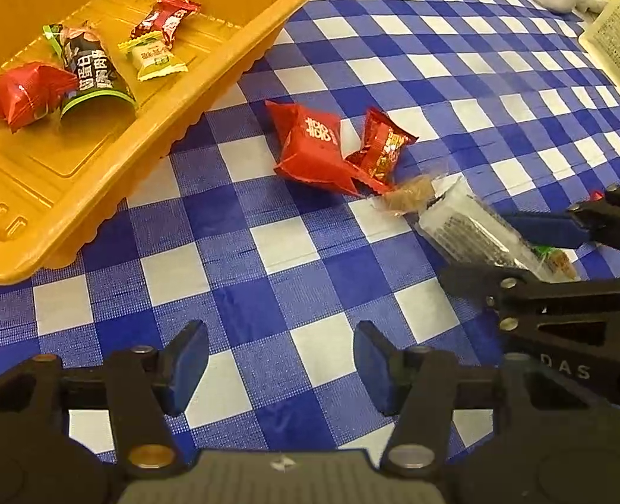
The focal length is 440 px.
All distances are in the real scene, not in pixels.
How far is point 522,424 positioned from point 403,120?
9.23 inches

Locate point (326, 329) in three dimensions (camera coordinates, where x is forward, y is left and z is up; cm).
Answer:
(19.9, -0.8, -3.5)

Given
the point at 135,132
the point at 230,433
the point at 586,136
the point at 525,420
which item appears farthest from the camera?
the point at 586,136

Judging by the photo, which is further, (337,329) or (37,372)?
(337,329)

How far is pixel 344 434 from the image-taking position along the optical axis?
178 mm

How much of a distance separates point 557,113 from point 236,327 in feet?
1.032

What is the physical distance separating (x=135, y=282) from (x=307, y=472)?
0.153m

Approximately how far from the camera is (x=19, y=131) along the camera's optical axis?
0.698 feet

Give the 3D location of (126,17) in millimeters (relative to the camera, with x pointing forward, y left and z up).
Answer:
(279, 137, 176)

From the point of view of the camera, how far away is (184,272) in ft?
0.647

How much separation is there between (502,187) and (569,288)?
0.132 meters

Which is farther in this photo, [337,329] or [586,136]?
[586,136]

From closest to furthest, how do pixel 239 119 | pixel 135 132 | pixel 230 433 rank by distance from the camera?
pixel 135 132 < pixel 230 433 < pixel 239 119

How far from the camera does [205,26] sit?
0.937ft

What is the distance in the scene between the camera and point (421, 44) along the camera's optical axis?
0.326 metres

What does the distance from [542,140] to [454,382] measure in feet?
0.927

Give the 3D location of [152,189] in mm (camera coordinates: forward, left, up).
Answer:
(213, 80, 31)

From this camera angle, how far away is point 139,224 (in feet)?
0.667

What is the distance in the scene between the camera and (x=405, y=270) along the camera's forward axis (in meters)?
0.221

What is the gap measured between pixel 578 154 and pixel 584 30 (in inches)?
11.07

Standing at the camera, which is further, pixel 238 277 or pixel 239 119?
pixel 239 119

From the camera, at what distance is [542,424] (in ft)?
0.214

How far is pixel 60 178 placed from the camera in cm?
20.4
